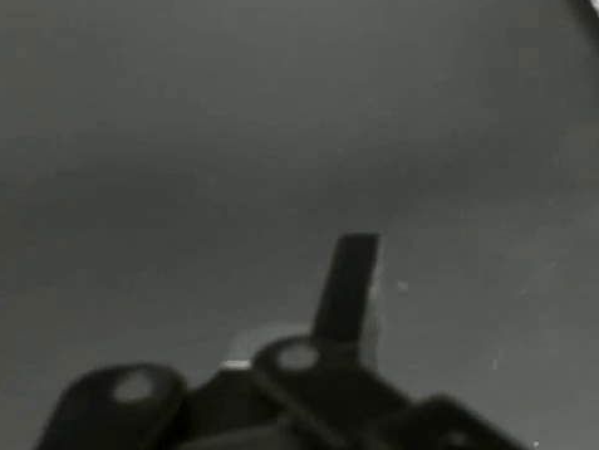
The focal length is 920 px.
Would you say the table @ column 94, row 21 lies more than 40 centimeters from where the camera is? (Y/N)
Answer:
N
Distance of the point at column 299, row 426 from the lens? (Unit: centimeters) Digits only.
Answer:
10.7
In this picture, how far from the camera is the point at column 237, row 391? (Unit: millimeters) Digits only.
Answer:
120
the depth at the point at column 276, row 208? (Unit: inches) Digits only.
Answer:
9.5
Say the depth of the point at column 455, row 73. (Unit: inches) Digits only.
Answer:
9.4
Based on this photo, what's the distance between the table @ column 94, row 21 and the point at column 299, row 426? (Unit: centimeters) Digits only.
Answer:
12.5
